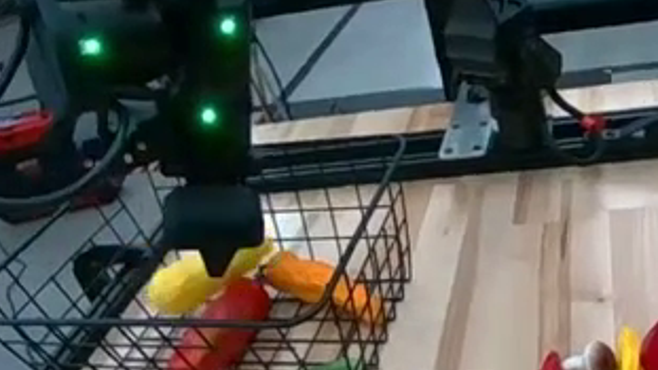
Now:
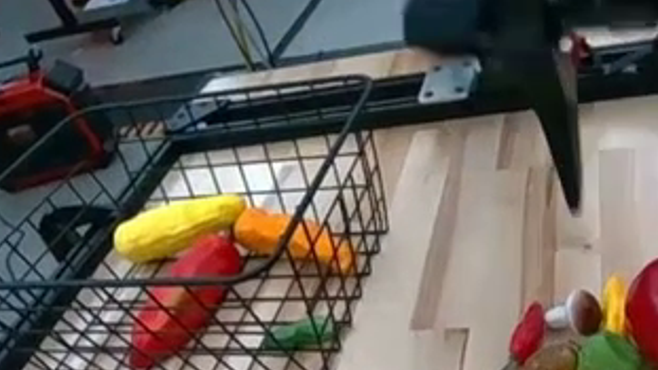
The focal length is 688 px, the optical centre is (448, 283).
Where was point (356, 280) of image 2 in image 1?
[383, 325]
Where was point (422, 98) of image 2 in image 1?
[442, 154]
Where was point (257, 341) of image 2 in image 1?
out of view
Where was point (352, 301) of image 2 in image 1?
[379, 345]
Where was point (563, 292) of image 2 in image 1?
[580, 343]
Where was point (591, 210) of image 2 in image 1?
[603, 266]
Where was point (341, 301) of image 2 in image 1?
[370, 344]
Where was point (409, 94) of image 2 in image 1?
[429, 149]
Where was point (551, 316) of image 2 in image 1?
[568, 364]
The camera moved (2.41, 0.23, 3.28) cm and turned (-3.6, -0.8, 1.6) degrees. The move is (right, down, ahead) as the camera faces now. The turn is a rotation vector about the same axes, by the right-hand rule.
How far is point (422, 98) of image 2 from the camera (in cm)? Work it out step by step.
In image 1: (442, 154)
Lens distortion: small
Corrected for the turn = (442, 154) rotated by (3.6, 0.8, -1.6) degrees = (447, 109)
Disparity in x = 447 - 422 = 25 px
Pixels from centre = 447 - 448 = -1 px
Depth = (focal length * move right - pixels from centre * move ahead) / disparity = (688 * 2.41 - (-1) * 3.28) / 25 = (1658.08 - (-3.28)) / 25 = 1661.36 / 25 = 66.5 cm
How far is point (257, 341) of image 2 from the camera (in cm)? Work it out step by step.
In image 1: out of view, so can't triangulate
Estimated depth: about 49.8 cm
